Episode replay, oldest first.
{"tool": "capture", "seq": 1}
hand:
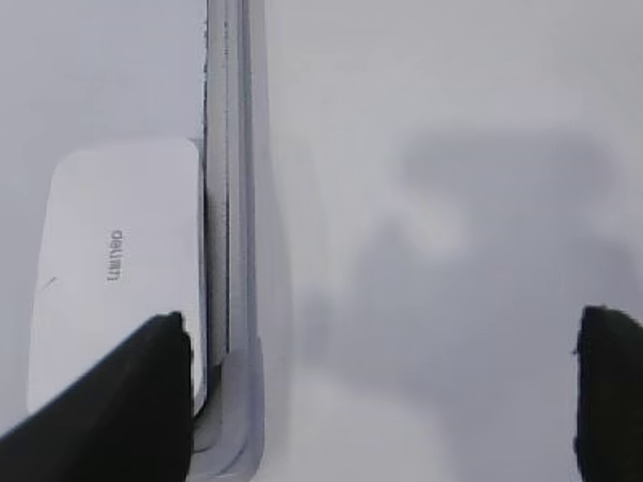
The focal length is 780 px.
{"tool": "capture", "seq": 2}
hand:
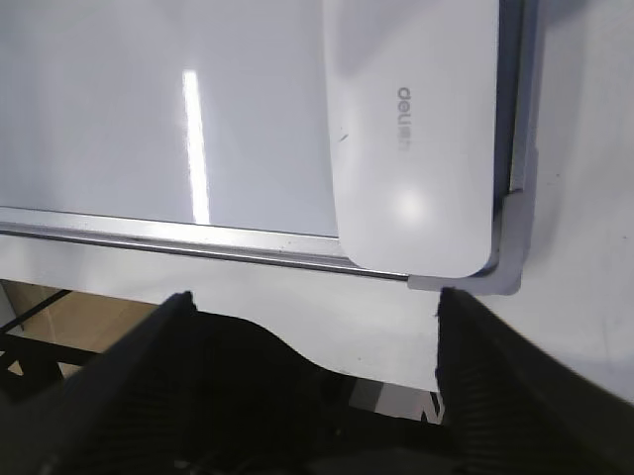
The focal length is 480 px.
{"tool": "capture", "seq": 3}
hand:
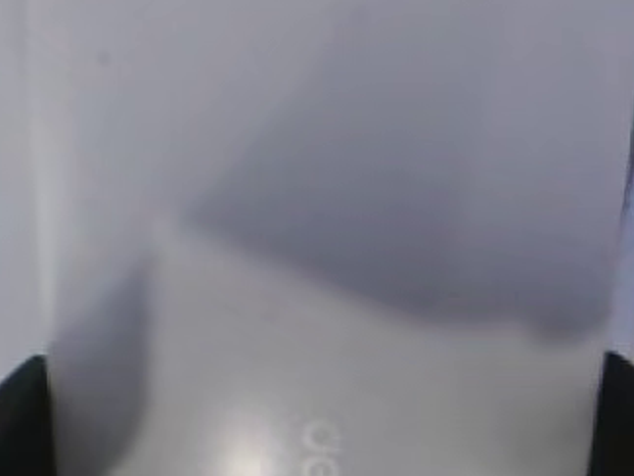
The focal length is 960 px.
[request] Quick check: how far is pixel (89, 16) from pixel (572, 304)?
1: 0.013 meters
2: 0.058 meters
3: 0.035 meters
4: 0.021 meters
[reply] 2
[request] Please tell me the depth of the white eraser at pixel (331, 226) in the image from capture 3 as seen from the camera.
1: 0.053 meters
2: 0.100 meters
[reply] 2
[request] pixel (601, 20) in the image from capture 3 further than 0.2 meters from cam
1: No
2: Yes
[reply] 1
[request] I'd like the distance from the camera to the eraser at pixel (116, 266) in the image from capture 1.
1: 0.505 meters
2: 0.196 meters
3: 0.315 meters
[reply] 3
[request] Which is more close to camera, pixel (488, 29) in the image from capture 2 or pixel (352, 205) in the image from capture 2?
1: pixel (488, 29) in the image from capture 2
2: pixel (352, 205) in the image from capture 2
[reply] 1
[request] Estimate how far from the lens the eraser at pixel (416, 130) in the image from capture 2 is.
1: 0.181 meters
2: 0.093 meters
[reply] 1
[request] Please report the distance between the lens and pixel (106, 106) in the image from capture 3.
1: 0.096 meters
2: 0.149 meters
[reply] 1
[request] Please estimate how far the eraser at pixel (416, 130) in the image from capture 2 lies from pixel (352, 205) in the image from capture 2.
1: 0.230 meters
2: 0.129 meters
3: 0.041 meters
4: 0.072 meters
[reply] 3
